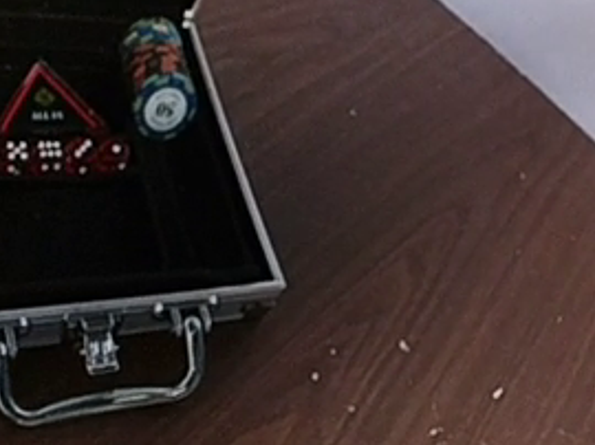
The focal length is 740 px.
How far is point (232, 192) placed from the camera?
0.41 metres

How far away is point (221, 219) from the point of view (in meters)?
0.40

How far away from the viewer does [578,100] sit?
74.5cm

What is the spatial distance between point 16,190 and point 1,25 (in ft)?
0.35

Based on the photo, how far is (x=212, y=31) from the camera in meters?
0.54

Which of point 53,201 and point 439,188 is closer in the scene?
point 53,201

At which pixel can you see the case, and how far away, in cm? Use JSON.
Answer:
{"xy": [84, 327], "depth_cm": 32.5}

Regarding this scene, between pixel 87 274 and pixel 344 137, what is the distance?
234 mm

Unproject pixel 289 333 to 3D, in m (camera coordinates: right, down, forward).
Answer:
(-0.005, 0.060, 0.404)

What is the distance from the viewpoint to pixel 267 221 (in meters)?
0.45

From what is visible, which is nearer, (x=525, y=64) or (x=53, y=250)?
(x=53, y=250)

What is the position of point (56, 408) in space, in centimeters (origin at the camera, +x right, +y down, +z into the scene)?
(-11.1, 8.0, 31.6)

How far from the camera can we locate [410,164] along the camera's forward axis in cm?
54.2

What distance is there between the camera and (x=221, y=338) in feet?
1.26

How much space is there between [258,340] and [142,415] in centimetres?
8.1

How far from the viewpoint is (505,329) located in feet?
1.56

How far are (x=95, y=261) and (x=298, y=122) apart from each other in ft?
0.66

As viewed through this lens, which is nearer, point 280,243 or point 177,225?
point 177,225
